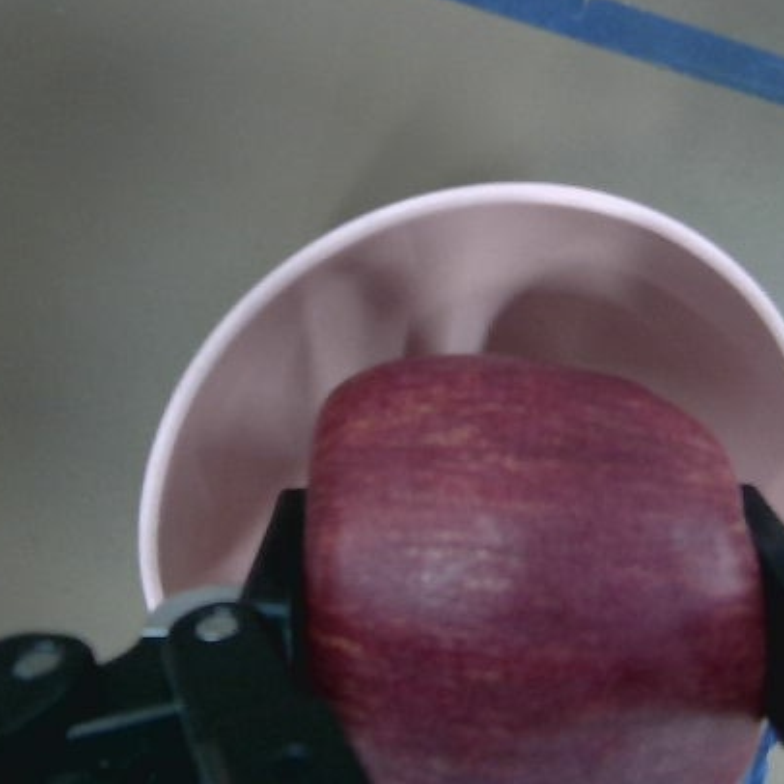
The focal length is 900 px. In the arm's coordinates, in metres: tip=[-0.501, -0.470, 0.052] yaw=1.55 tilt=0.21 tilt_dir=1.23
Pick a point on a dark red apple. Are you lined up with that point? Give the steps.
Dark red apple: pixel (537, 591)
Going straight down, the gripper lands at: (517, 536)
Gap right in the picture ~ -0.006 m, ignoring height (the point only appears right of the landing spot because of the viewpoint)
Gap up in the picture ~ 0.011 m, ignoring height (the point only appears below the landing spot because of the viewpoint)
Picture right, in the arm's axes = (cos(yaw), sin(yaw)) = (cos(1.55), sin(1.55)) = (0.021, 1.000)
Picture up, in the arm's axes = (-sin(yaw), cos(yaw)) = (-1.000, 0.021)
Move = gap right * picture right + gap up * picture up = -0.006 * (0.021, 1.000) + 0.011 * (-1.000, 0.021) = (-0.011, -0.006) m
New position = tip + move = (-0.501, -0.470) + (-0.011, -0.006) = (-0.512, -0.476) m
Length of the move = sqrt((-0.011)**2 + (-0.006)**2) = 0.013 m
Lined up (within 0.02 m)? 0.013 < 0.02, so yes
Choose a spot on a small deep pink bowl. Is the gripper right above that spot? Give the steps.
Small deep pink bowl: pixel (559, 273)
Going straight down, the gripper lands at: (517, 536)
Gap right in the picture ~ 0.021 m
Gap up in the picture ~ 0.035 m
Picture right, in the arm's axes = (cos(yaw), sin(yaw)) = (cos(1.55), sin(1.55)) = (0.021, 1.000)
Picture up, in the arm's axes = (-sin(yaw), cos(yaw)) = (-1.000, 0.021)
Move = gap right * picture right + gap up * picture up = 0.021 * (0.021, 1.000) + 0.035 * (-1.000, 0.021) = (-0.035, 0.022) m
New position = tip + move = (-0.501, -0.470) + (-0.035, 0.022) = (-0.536, -0.448) m
Length of the move = sqrt((-0.035)**2 + 0.022**2) = 0.041 m
Lined up (within 0.02 m)? 0.041 >= 0.02, so no
